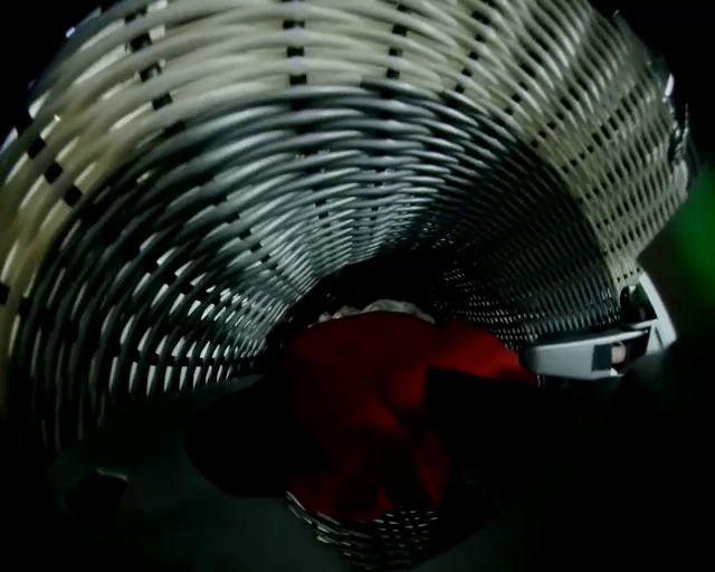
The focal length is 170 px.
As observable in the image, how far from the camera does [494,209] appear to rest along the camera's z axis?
5.26 inches

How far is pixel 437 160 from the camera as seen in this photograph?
0.293ft

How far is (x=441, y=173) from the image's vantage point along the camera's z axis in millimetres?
102

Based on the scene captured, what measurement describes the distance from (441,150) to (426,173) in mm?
20

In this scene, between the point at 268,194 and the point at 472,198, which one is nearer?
the point at 268,194

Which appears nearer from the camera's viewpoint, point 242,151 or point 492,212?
point 242,151

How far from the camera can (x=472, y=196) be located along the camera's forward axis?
0.414ft

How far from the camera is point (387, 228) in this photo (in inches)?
5.83

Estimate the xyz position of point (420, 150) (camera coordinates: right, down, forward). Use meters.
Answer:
(0.037, -0.082, 0.079)

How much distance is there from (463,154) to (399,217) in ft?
0.230

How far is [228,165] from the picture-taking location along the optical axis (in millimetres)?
38

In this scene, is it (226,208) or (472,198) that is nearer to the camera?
(226,208)

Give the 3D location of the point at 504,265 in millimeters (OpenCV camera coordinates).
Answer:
(191, -32, 179)

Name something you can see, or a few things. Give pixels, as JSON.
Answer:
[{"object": "red garment", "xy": [368, 413]}]

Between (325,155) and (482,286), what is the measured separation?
10.25 inches

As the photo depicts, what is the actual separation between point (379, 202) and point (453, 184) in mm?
69

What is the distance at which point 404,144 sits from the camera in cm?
7.3

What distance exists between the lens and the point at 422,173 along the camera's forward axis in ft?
0.329
